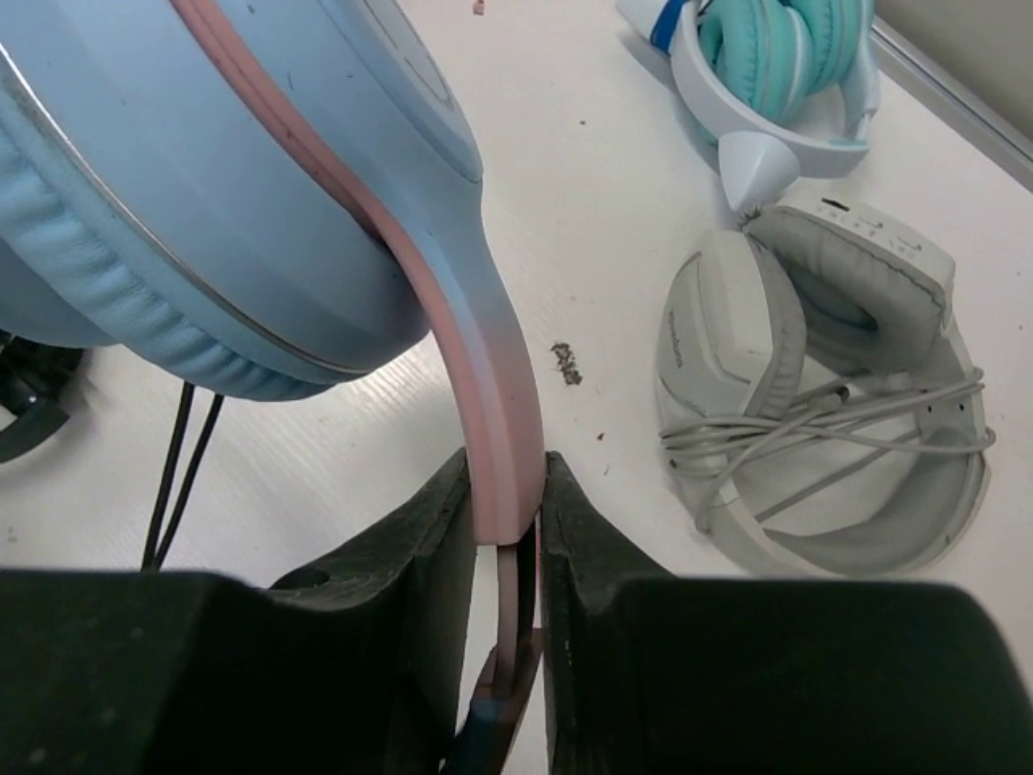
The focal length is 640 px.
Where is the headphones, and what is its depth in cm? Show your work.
Location: (830, 281)
Edge pixels: (662, 421), (969, 358)
Size in pixels = √((969 − 662)² + (421 − 358)²) = 313 px
Actual size ≈ 17.3 cm
Depth = focal length × actual size / size in pixels = 640 × 17.3 / 313 = 35.4 cm
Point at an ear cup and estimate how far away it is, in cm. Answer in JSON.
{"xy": [830, 25], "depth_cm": 36.4}
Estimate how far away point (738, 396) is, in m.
0.308
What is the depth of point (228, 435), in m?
0.375
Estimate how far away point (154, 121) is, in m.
0.080
